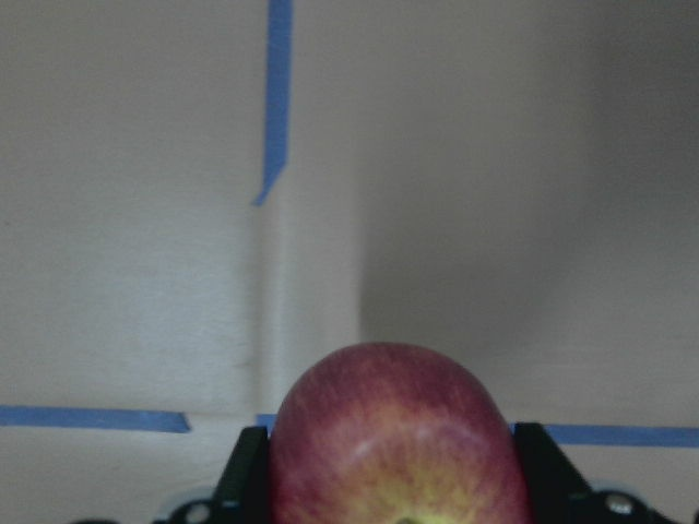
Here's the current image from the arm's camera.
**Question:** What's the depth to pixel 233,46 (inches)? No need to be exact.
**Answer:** 8

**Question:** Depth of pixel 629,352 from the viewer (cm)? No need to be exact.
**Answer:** 22

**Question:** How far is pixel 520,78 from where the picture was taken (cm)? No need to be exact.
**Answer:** 20

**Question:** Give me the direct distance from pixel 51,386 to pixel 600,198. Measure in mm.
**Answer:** 255

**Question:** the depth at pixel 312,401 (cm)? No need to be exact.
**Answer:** 13

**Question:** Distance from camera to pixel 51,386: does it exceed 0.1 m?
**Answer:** Yes.

